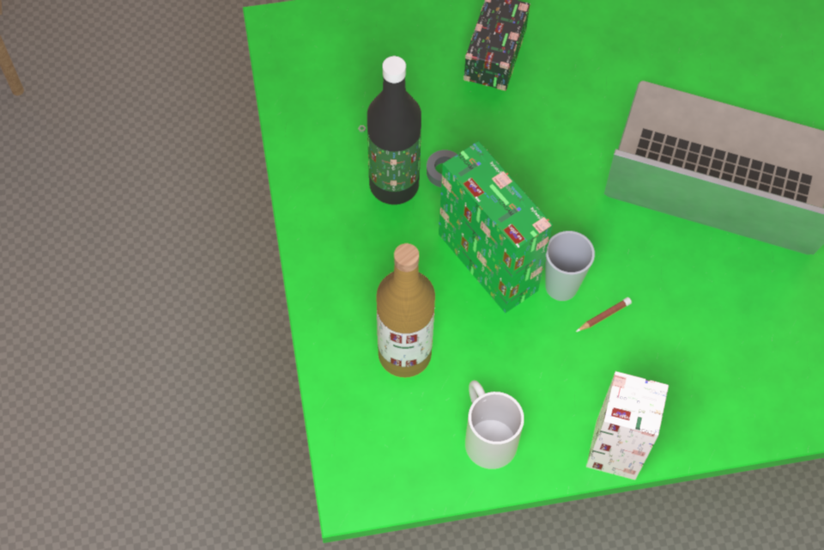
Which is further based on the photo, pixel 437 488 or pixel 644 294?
pixel 644 294

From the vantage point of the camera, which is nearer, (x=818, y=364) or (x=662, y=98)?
(x=818, y=364)

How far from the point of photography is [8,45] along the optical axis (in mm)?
3219

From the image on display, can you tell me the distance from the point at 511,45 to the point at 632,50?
214 millimetres

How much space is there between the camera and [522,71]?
2.116m

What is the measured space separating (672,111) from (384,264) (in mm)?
513

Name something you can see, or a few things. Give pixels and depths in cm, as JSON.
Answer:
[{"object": "bottle", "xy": [394, 137], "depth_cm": 184.0}, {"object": "mug", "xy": [493, 426], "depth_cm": 184.7}]

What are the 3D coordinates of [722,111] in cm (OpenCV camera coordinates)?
(47.9, -25.3, 207.3)

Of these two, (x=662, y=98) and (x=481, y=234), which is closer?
(x=481, y=234)

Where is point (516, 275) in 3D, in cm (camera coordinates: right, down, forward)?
(14.2, 0.1, 183.0)

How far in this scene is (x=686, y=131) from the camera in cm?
205.6

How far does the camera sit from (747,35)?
2153 mm

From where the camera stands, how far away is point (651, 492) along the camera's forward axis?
107.92 inches

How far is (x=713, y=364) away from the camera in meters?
1.897

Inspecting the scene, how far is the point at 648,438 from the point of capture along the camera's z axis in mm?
1678

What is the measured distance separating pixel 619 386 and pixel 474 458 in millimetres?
243

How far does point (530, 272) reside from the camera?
6.104ft

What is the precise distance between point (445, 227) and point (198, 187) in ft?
4.066
